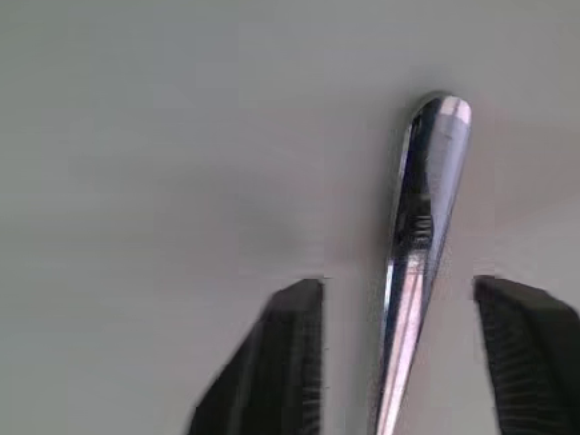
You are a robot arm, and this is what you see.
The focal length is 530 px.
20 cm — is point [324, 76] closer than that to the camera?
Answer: Yes.
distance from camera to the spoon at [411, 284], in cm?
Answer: The spoon at [411, 284] is at a depth of 11.1 cm.
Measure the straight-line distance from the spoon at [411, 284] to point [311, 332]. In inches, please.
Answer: Point [311, 332] lies at a distance from the spoon at [411, 284] of about 1.2 in.
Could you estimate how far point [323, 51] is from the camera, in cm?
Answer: The z-distance from the camera to point [323, 51] is 9.7 cm.
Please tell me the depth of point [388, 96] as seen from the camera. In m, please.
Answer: The range from the camera to point [388, 96] is 0.101 m.
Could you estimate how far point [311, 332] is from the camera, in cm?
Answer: The distance from the camera to point [311, 332] is 9.1 cm.
